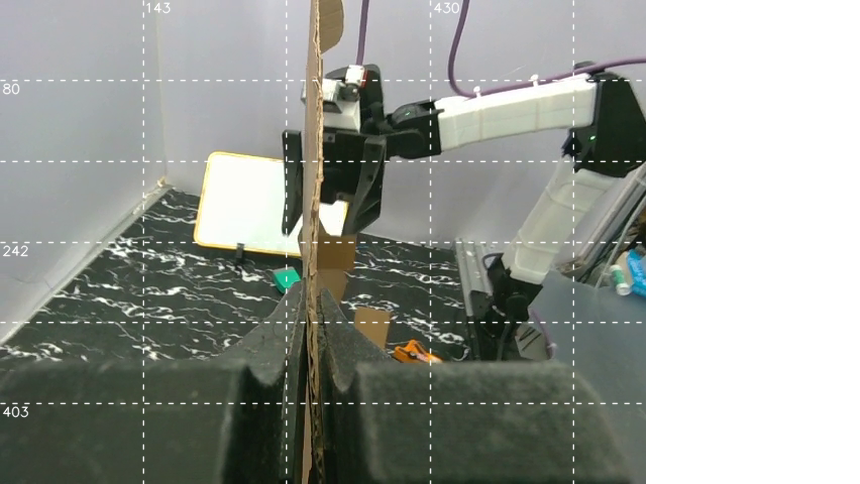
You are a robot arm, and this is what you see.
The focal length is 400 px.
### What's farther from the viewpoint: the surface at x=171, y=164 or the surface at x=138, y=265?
the surface at x=171, y=164

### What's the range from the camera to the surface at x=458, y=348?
26.8 inches

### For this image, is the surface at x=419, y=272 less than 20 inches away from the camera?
no

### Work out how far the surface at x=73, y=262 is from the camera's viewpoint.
28.1 inches

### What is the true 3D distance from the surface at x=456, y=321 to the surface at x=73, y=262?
28.1 inches

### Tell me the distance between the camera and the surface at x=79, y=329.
23.8 inches

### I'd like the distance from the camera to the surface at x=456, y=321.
29.0 inches

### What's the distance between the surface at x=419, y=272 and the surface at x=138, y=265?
22.1 inches

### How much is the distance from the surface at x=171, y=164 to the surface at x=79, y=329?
20.3 inches

